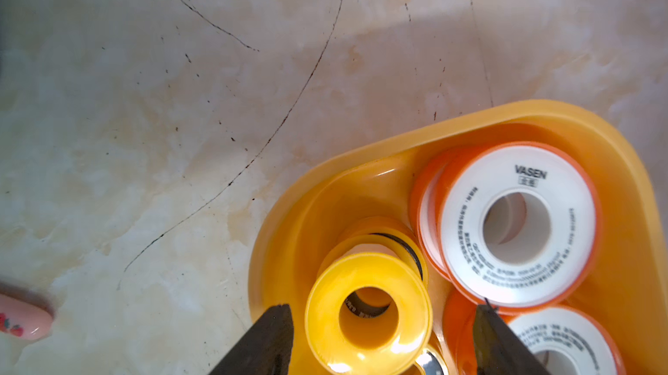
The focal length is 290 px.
[request] Tell me the sideways distance I'd have to cover to line up with the plain yellow roll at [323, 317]. Answer in meters. Return JSON. Positive means right.
[reply] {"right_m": -0.022}
[request] what's the forward distance to the plain yellow roll from the fingertips along the approach axis
Answer in meters. Return JSON.
[reply] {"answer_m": 0.021}
